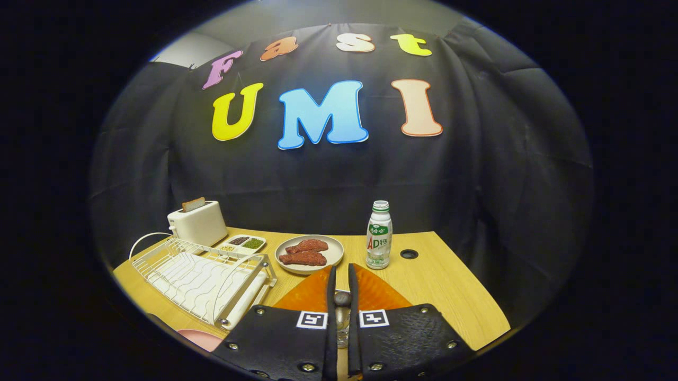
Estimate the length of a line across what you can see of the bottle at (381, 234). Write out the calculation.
Real span ≈ 5.8 cm
Edge pixels: (366, 234), (392, 235)
Span in pixels = √((392 - 366)² + (235 - 234)²) = 26 px
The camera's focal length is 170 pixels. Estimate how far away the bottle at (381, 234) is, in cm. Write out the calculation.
Depth = focal length · real span / span in pixels = 170 · 5.8 / 26 = 37.9 cm
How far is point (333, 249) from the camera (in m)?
0.51
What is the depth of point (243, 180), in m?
0.64
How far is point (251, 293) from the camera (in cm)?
26.8
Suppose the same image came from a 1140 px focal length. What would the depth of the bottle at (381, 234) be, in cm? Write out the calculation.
Depth = focal length · real span / span in pixels = 1140 · 5.8 / 26 = 254.3 cm
